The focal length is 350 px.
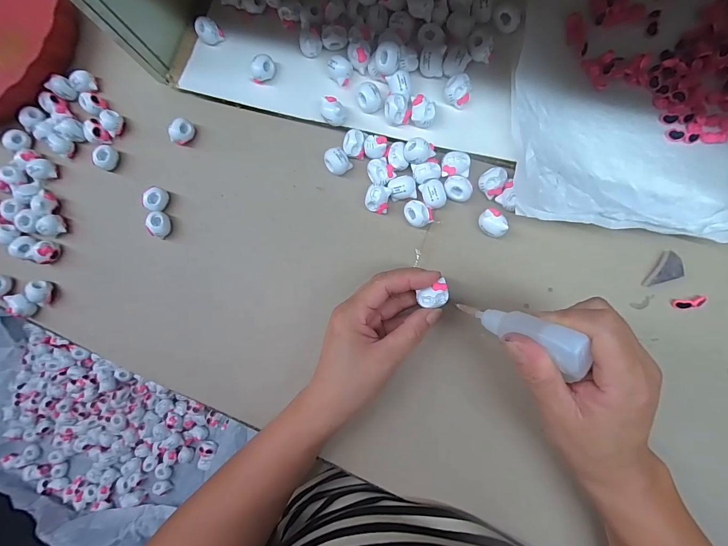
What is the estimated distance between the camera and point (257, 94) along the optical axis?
0.36 m

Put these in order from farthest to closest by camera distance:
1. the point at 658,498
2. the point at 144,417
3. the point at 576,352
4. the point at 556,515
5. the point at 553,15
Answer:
the point at 144,417 > the point at 553,15 > the point at 556,515 > the point at 658,498 > the point at 576,352

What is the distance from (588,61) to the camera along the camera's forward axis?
0.31 m

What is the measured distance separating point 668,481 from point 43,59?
0.68 meters

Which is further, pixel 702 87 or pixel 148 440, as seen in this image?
pixel 148 440

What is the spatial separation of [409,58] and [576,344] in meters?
0.28

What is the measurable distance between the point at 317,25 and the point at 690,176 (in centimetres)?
35.7

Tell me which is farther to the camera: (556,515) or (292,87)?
(292,87)

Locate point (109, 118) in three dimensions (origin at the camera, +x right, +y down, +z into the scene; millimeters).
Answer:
(-276, -167, 376)

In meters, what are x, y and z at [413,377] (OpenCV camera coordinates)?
(0.047, 0.098, 0.325)

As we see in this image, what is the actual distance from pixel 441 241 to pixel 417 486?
0.720ft

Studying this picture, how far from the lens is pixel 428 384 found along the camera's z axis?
324 mm

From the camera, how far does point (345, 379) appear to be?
0.833 ft

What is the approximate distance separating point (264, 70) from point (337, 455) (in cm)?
37.3

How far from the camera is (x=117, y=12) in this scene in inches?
12.26

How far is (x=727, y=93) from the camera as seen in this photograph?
28.5cm

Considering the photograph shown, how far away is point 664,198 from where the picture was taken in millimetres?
283

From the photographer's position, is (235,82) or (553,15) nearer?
(553,15)

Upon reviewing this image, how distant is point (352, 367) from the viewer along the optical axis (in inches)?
10.10

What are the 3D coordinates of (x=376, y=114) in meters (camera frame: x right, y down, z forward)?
(0.012, -0.151, 0.332)

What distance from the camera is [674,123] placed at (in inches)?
11.40

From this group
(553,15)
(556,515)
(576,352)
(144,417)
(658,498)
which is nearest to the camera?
(576,352)

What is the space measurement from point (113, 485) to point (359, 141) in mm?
725
